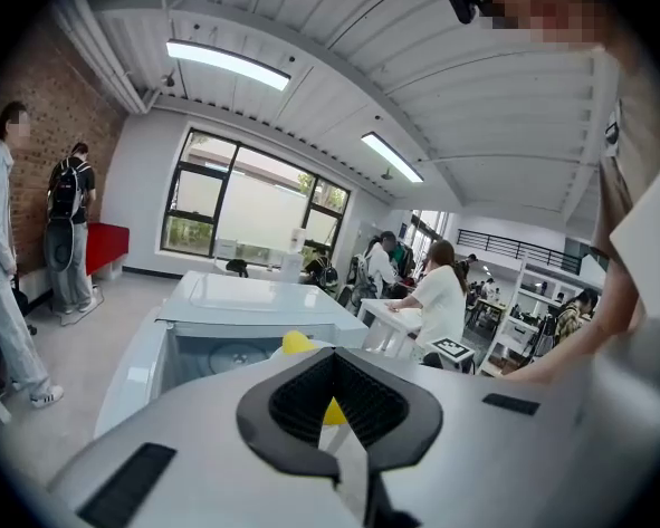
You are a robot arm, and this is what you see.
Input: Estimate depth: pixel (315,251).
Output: 3609 millimeters.
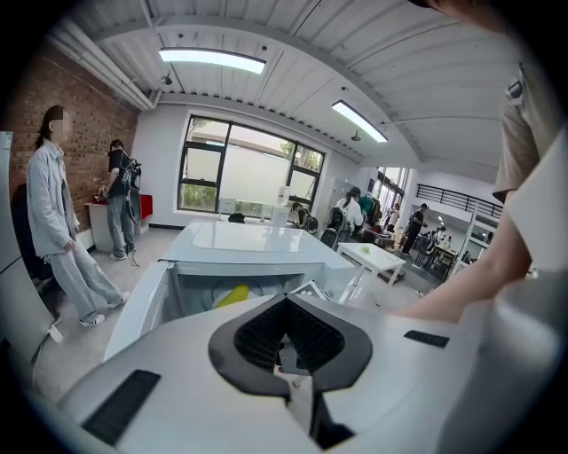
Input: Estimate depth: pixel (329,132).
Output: 2579 millimeters.
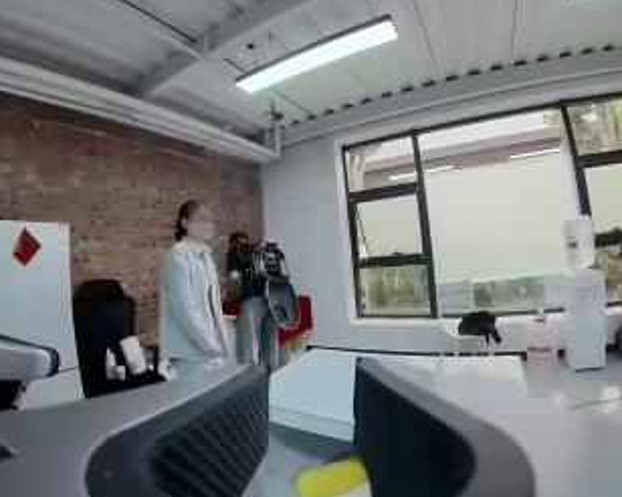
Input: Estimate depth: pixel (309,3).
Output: 1371 millimeters.
